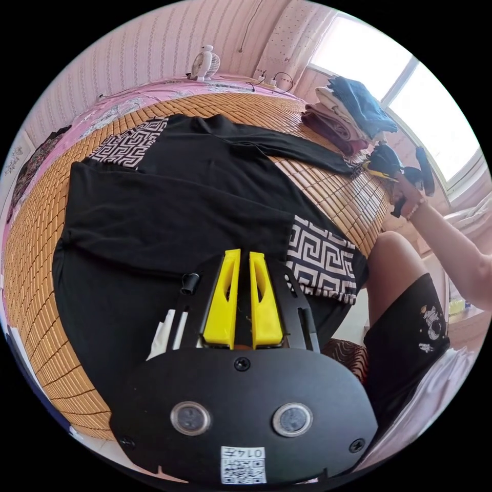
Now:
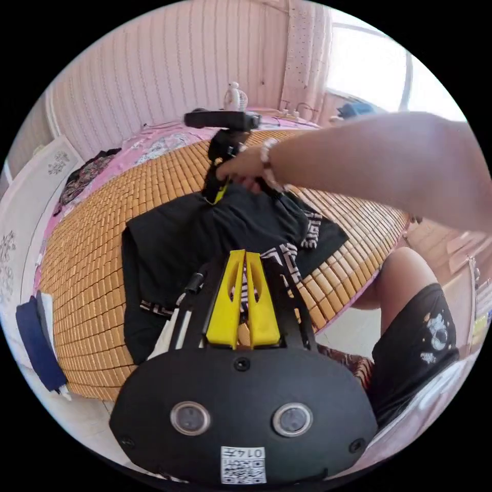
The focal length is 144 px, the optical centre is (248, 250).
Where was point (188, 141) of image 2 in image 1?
[144, 104]
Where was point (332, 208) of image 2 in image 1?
[318, 185]
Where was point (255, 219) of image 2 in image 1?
[226, 196]
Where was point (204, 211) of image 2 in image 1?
[153, 189]
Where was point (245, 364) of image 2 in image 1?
on the gripper
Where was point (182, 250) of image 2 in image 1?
[124, 252]
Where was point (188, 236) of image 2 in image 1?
[131, 229]
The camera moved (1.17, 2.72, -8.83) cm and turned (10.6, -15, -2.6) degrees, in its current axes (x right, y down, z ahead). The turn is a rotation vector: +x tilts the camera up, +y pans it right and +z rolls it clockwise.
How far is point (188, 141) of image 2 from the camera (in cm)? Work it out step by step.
Match in image 1: (144, 104)
Lens distortion: too large to triangulate
Estimated depth ≈ 61.3 cm
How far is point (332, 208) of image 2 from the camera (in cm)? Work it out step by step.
Match in image 1: (318, 185)
Lens distortion: too large to triangulate
Estimated depth ≈ 35.2 cm
